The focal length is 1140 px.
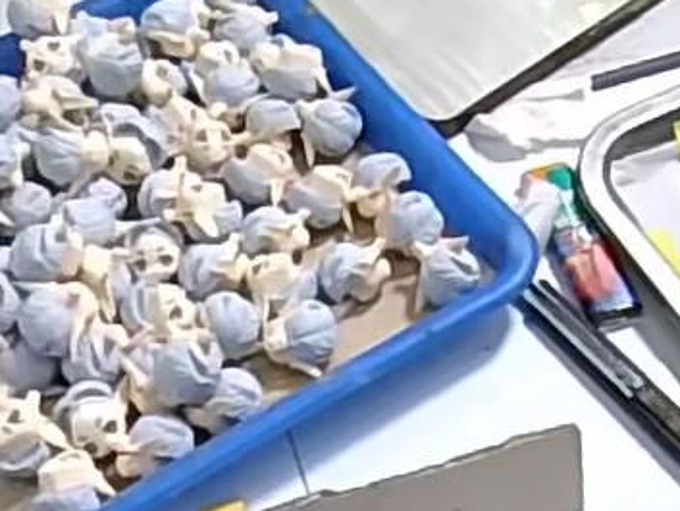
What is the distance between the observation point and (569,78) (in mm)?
509

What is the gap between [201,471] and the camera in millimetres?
390

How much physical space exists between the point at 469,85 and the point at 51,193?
18.7cm

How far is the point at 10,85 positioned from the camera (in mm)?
454

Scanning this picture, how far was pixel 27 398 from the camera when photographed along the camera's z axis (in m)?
0.41

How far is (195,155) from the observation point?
47.1 cm

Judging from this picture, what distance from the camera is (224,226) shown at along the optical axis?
447 mm

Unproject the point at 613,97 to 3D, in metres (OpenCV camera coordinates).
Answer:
(0.121, -0.070, 0.496)

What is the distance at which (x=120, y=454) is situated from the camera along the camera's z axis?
405 mm

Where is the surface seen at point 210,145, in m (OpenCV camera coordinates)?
(-0.052, -0.045, 0.471)

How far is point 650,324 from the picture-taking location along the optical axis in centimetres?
43.4

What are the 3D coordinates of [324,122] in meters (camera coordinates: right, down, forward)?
(-0.006, -0.057, 0.485)

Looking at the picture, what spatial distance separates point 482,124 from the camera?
1.617 ft
